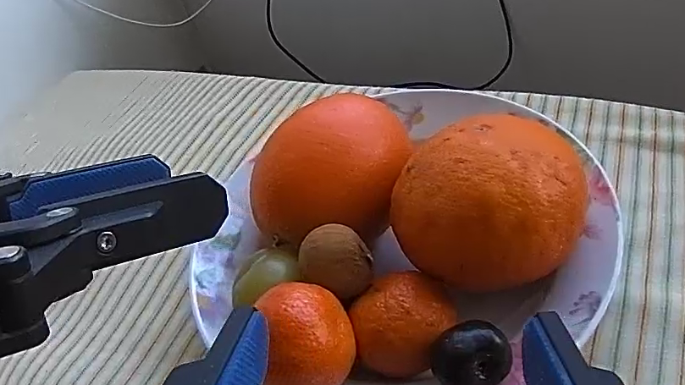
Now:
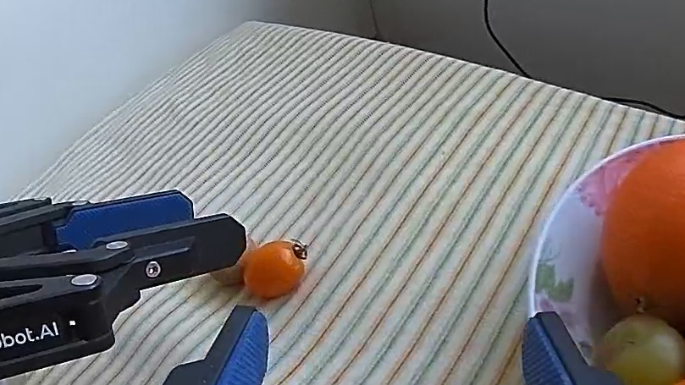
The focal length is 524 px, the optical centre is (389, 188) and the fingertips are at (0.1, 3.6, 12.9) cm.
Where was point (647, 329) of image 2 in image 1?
[264, 258]
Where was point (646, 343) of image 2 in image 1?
[258, 269]
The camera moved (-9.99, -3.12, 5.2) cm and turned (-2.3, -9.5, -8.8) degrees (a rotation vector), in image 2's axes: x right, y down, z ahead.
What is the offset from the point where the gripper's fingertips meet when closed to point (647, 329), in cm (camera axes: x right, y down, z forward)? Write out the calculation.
Same point in image 1: (264, 258)
Lens distortion: too large to triangulate
Depth by eye ≈ 14.6 cm
Right of the camera ≈ 8.1 cm
Down from the camera ≈ 4.4 cm
Offset = (right, down, depth) - fingertips = (8.1, 4.4, 14.6) - (0.1, 3.6, 12.9) = (8.0, 0.8, 1.7) cm
Would the fingertips close on that exact spot? no
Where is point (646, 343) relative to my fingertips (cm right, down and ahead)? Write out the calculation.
Same point in image 1: (258, 269)
Lens distortion: too large to triangulate
Depth by eye ≈ 14.2 cm
Right of the camera ≈ 7.9 cm
Down from the camera ≈ 4.8 cm
Offset = (right, down, depth) - fingertips = (7.9, 4.8, 14.2) - (0.1, 3.6, 12.9) = (7.8, 1.2, 1.3) cm
Would the fingertips close on that exact spot? no
